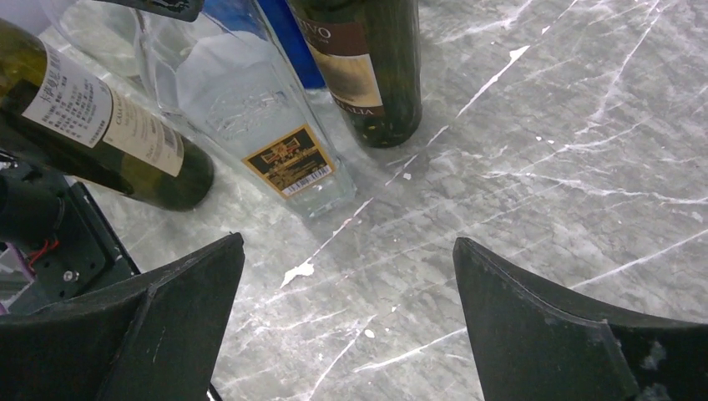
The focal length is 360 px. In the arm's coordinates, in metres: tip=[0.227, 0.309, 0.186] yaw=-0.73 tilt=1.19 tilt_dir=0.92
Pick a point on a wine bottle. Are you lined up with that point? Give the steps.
Wine bottle: at (77, 129)
Going straight down, the gripper lands at: (396, 282)
Gap right in the picture ≈ -0.187 m
Gap up in the picture ≈ 0.086 m
Picture right, in the arm's axes = (cos(yaw), sin(yaw)) = (cos(-0.73), sin(-0.73)) = (0.745, -0.667)
Picture up, in the arm's axes = (-sin(yaw), cos(yaw)) = (0.667, 0.745)
Move = gap right · picture right + gap up · picture up = -0.187 · (0.745, -0.667) + 0.086 · (0.667, 0.745) = (-0.082, 0.189) m
Goal = tip + move = (0.227, 0.309) + (-0.082, 0.189) = (0.145, 0.498) m
Length of the move = √((-0.082)² + 0.189²) = 0.206 m
Lined up (within 0.02 m)? 0.206 ≥ 0.02, so no
